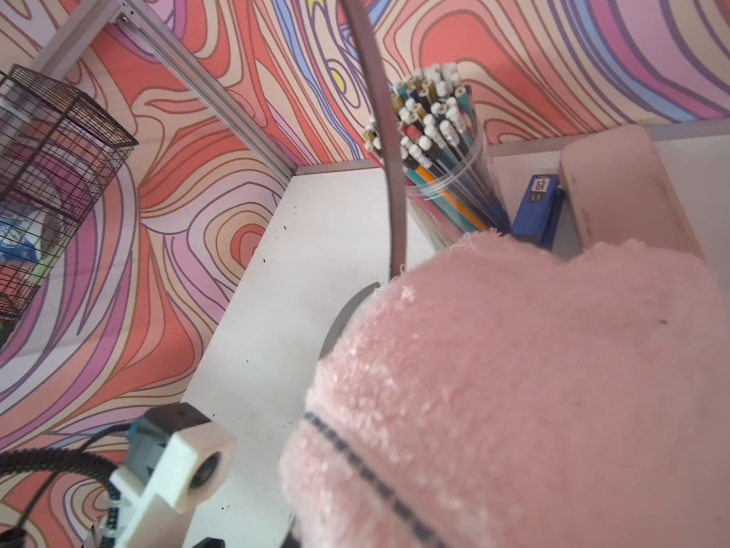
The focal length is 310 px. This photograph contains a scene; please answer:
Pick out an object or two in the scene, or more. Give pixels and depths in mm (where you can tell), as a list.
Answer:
- grey blade [387,165]
- pencil cup [453,159]: 231 mm

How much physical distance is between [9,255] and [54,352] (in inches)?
8.76

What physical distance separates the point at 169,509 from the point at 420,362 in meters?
0.181

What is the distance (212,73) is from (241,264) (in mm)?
350

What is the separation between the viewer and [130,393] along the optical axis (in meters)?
0.555

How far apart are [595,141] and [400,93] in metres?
0.216

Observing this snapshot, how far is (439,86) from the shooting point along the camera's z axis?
216 mm

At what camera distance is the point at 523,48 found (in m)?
0.327

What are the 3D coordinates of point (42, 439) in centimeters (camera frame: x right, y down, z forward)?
(-51.5, 24.6, 47.3)

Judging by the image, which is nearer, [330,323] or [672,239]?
[672,239]

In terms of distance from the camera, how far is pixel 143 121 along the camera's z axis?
0.517m

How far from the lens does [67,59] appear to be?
421 mm

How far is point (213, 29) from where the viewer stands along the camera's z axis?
0.477m

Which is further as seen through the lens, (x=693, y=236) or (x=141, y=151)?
(x=141, y=151)

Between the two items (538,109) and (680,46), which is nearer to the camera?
(680,46)

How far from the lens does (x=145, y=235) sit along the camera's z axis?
0.543m

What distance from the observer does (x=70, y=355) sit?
0.485 m

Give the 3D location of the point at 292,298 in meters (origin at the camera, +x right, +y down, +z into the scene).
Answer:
(-0.122, 0.038, 0.507)
